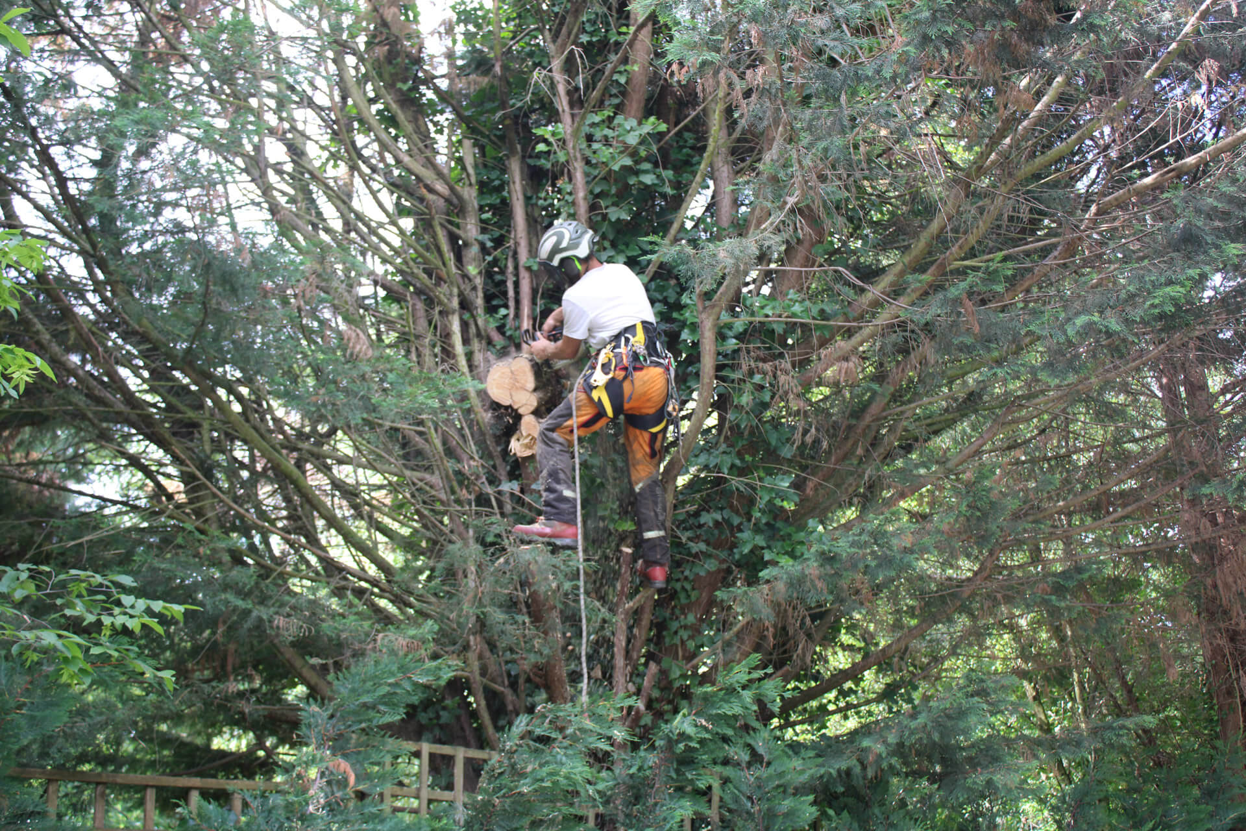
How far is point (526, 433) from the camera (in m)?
6.465
